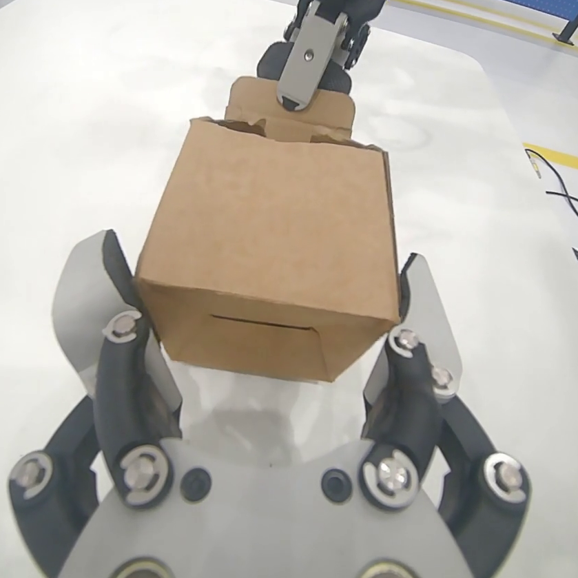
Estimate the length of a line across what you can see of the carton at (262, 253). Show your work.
Physical size ≈ 7.7 cm
Opposite edges: (147, 234), (396, 276)
Size in the image = √((396 - 147)² + (276 - 234)²) = 253 px
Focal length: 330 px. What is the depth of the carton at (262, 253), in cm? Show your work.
Distance from the camera = focal length × physical size / size in the image = 330 × 7.7 / 253 = 10.0 cm
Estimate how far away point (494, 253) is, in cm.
23.9
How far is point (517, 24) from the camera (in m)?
2.441
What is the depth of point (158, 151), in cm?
24.7
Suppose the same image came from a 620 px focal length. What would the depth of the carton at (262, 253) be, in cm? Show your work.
Distance from the camera = focal length × physical size / size in the image = 620 × 7.7 / 253 = 18.9 cm
